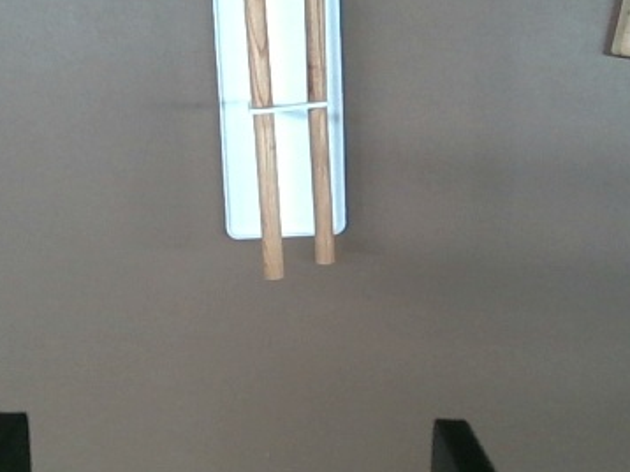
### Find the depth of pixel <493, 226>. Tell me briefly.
In camera coordinates, pixel <493, 226> has a depth of 632 mm.

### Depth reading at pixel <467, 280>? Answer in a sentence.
From where the picture was taken, pixel <467, 280> is about 642 mm away.

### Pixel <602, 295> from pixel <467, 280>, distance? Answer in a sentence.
Taking depth into account, pixel <602, 295> and pixel <467, 280> are 130 mm apart.

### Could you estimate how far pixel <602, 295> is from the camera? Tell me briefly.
Pixel <602, 295> lies at roughly 655 mm from the camera.

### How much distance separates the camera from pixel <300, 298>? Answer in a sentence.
From the look of it, pixel <300, 298> is 635 mm from the camera.

